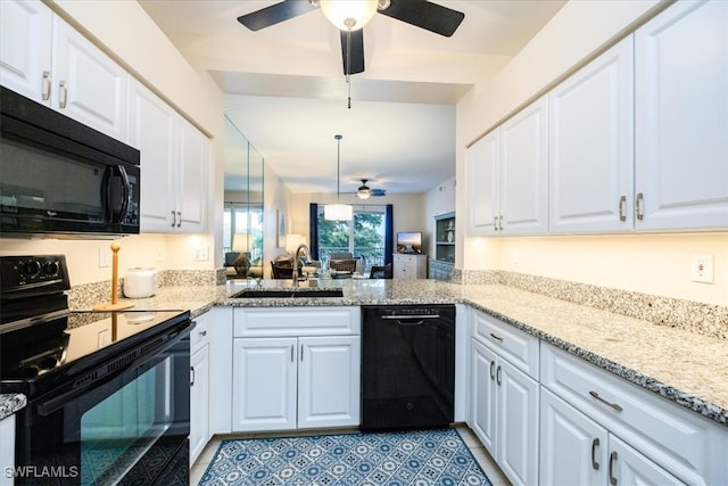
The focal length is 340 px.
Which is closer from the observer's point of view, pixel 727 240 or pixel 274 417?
pixel 727 240

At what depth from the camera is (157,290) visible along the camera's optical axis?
85.6 inches

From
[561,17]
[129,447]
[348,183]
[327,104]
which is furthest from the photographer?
[348,183]

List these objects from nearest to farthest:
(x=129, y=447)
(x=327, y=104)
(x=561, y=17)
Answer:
(x=129, y=447) → (x=561, y=17) → (x=327, y=104)

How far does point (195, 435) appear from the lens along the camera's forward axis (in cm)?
175

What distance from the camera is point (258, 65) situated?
234cm

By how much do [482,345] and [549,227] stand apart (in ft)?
2.43

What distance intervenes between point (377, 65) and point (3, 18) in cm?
193

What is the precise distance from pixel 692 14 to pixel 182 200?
2.39 meters

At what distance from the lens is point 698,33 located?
1026 mm

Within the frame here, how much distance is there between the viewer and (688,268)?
53.2 inches

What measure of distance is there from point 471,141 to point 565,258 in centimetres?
112

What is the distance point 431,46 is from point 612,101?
4.67 ft

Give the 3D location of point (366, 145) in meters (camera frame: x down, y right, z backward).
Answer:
(-1.34, 0.04, -4.58)

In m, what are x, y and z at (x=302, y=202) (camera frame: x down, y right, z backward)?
(-1.07, -1.63, -8.79)

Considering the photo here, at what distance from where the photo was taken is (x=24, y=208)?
0.96 meters

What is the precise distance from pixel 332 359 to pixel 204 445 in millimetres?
834

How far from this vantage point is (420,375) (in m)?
2.09

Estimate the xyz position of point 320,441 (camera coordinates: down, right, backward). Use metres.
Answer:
(1.20, -0.27, -2.04)

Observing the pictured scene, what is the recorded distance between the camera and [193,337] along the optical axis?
5.63 feet

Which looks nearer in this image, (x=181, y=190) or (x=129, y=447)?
(x=129, y=447)

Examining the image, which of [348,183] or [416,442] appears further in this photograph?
[348,183]

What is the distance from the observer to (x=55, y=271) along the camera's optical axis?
4.69 ft
